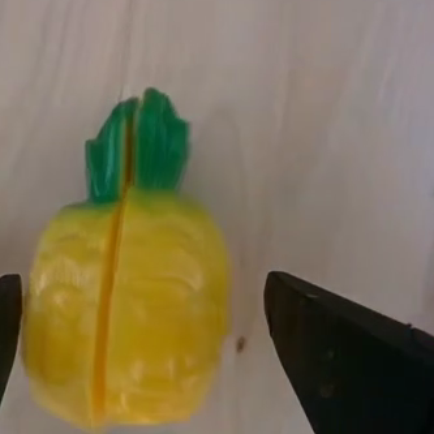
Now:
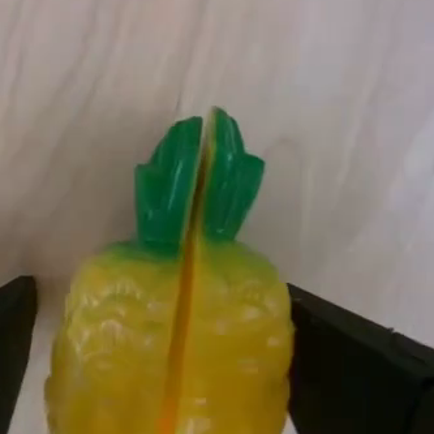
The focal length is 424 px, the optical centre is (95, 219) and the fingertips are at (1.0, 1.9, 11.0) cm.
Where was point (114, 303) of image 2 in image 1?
[64, 244]
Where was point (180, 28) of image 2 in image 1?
[117, 33]
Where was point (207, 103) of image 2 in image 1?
[145, 86]
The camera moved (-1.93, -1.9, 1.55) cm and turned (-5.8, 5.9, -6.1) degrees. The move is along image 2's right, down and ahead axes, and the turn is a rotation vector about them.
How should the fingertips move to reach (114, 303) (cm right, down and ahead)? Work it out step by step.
Same point in image 1: (64, 244)
Lens distortion: small
Corrected for the turn = (64, 244) rotated by (5.8, -5.9, 6.1) degrees = (19, 195)
Disparity in y = 195 - 303 = -108 px
Pixels from centre = 195 - 219 = -24 px
Depth = (focal length · move down - pixels from centre · move ahead) / disparity = (424 · (-1.9) - (-24) · 1.55) / (-108) = (-805.6 - (-37.2)) / (-108) = -768.4 / (-108) = 7.1 cm
Right of the camera = (x - centre x) · depth / focal length = (114 - 95) · 7.1 / 424 = 0.3 cm
Down from the camera = (y - centre y) · depth / focal length = (303 - 219) · 7.1 / 424 = 1.4 cm
From the fingertips = (right, down, depth) - fingertips = (0.3, 1.4, 7.1) - (1.0, 1.9, 11.0) = (-0.7, -0.5, -3.9) cm
Is that point where the fingertips would close? maybe
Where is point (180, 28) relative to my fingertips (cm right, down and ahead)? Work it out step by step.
Same point in image 1: (117, 33)
Lens distortion: small
Corrected for the turn = (117, 33) rotated by (5.8, -5.9, 6.1) degrees = (96, -19)
Disparity in x = 96 - 180 = -84 px
Pixels from centre = 96 - 95 = 1 px
Depth = (focal length · move right - pixels from centre · move ahead) / disparity = (424 · (-1.93) - 1 · 1.55) / (-84) = (-818.32 - 1.55) / (-84) = -819.87 / (-84) = 9.8 cm
Right of the camera = (x - centre x) · depth / focal length = (180 - 95) · 9.8 / 424 = 2.0 cm
Down from the camera = (y - centre y) · depth / focal length = (28 - 219) · 9.8 / 424 = -4.4 cm
From the fingertips = (right, down, depth) - fingertips = (2.0, -4.4, 9.8) - (1.0, 1.9, 11.0) = (1.0, -6.3, -1.2) cm
Is that point where the fingertips would close? no
